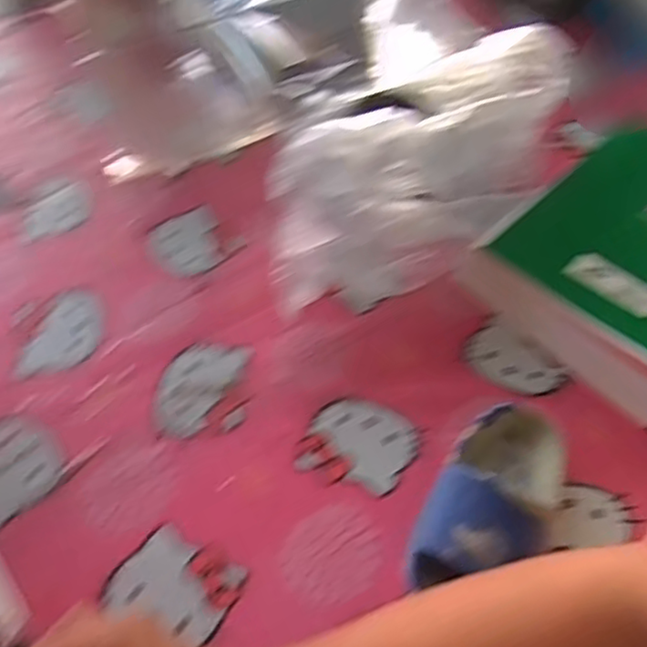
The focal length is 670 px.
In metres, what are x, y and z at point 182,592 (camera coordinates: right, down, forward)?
(-0.092, 0.176, 0.443)

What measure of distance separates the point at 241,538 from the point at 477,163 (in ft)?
1.283

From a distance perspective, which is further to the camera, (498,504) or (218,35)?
(218,35)

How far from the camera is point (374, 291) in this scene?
22.99 inches

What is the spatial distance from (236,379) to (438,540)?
20.7cm

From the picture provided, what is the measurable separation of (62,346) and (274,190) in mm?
222

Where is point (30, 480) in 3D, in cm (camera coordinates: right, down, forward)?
(-21.0, 11.3, 48.7)

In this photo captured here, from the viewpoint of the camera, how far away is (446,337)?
0.561 meters

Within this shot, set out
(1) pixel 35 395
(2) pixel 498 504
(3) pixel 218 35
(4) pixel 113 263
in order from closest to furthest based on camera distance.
1. (2) pixel 498 504
2. (1) pixel 35 395
3. (4) pixel 113 263
4. (3) pixel 218 35

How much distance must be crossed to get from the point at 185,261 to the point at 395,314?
0.661ft

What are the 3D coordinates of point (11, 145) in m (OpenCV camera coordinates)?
(-0.327, -0.187, 0.709)

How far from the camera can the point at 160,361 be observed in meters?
0.551

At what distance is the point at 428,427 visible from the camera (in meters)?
0.512

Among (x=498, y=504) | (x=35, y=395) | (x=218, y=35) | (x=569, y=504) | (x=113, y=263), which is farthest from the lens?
(x=218, y=35)

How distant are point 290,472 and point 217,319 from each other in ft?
0.497

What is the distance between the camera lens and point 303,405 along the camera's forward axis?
20.79 inches

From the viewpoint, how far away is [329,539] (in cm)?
46.5

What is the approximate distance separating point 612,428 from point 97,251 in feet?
1.550

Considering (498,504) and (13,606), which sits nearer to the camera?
(13,606)

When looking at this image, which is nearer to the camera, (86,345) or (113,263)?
(86,345)

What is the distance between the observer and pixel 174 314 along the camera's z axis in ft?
1.880

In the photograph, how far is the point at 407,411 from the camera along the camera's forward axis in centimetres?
52.1

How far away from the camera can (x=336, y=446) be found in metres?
0.506
